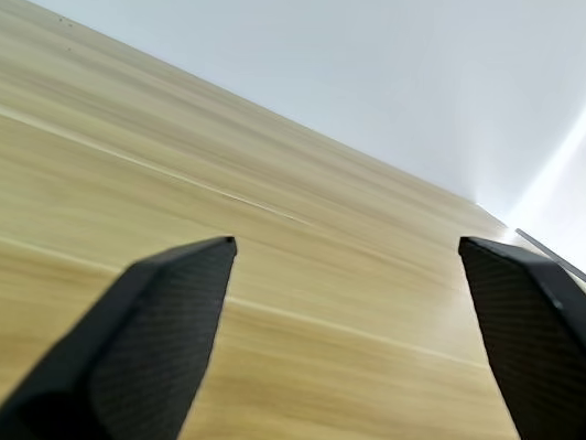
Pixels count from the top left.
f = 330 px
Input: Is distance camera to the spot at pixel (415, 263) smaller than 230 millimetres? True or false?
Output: False.
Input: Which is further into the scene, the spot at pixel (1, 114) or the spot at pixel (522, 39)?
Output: The spot at pixel (522, 39).
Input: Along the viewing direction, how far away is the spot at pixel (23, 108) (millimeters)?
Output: 269 millimetres.
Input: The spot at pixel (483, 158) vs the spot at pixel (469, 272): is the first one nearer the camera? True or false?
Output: False.
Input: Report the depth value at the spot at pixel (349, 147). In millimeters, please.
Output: 672 millimetres.
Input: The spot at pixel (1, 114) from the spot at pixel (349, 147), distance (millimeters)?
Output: 536 millimetres.
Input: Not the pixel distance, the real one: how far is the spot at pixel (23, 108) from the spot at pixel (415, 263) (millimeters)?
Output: 366 millimetres.
